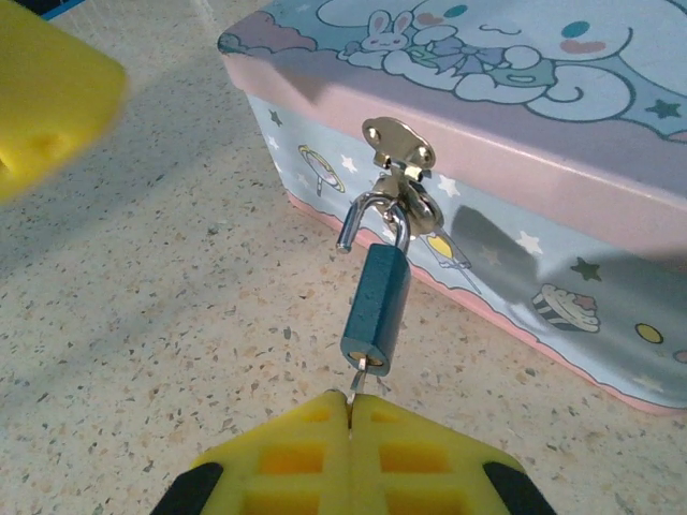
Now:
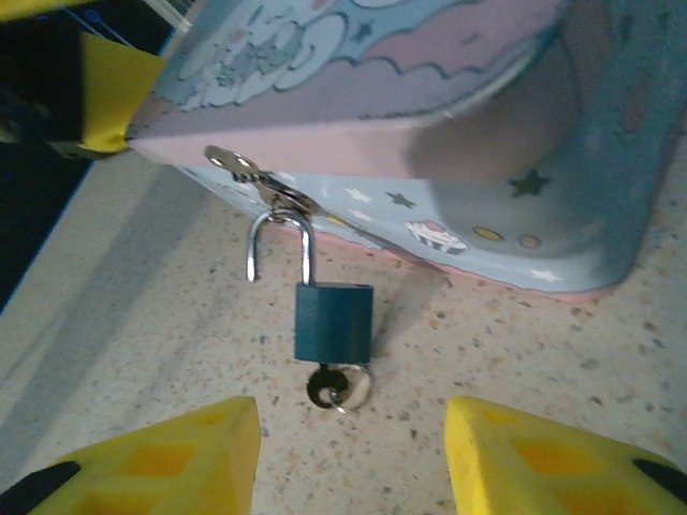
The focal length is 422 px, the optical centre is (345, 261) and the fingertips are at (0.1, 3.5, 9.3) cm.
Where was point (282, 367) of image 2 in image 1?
[317, 373]
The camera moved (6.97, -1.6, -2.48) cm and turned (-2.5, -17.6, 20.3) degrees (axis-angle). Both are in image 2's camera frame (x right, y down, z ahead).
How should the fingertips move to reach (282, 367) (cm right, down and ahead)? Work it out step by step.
In image 1: (317, 373)
Lens distortion: small
With the camera's turn undone = (317, 373) rotated by (2.5, 17.6, -20.3) degrees = (485, 337)
Shift in x = 485 - 282 = 203 px
Pixels from centre = 485 - 345 = 140 px
Depth = (focal length × move right - pixels from centre × move ahead) / shift = (422 × 6.97 - 140 × (-2.48)) / 203 = (2941.34 - (-347.2)) / 203 = 3288.54 / 203 = 16.2 cm
Right of the camera = (x - centre x) × depth / focal length = (282 - 345) × 16.2 / 422 = -2.4 cm
Down from the camera = (y - centre y) × depth / focal length = (367 - 261) × 16.2 / 422 = 4.1 cm
Offset = (right, down, depth) - fingertips = (-2.4, 4.1, 16.2) - (0.1, 3.5, 9.3) = (-2.5, 0.6, 6.9) cm
Would closing now pinch that exact spot? no
